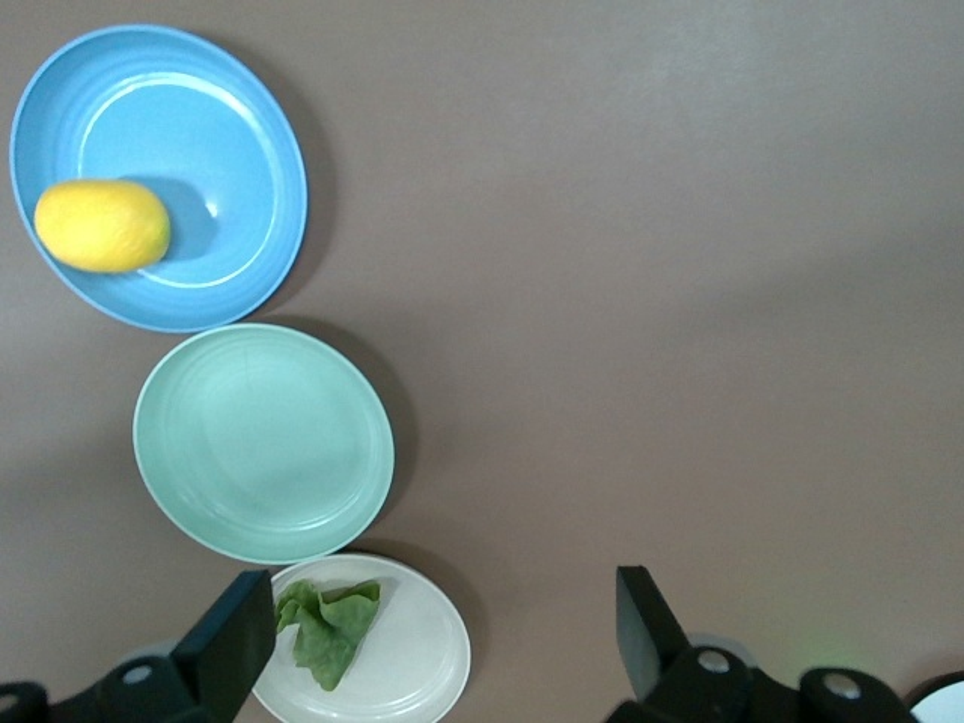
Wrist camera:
Where the beige plate @ (419,651) is the reference, is the blue plate @ (219,151) right or left of it in the photo?
1) right 2) left
Answer:
2
If the camera-carrying gripper advances 0.44 m, do the fingertips stop short of the point even with the blue plate @ (219,151)?
1) No 2) Yes
Answer:
1
Which way — right or left — should the gripper move to back off from the lettuce?
1) left 2) right
Answer:
2
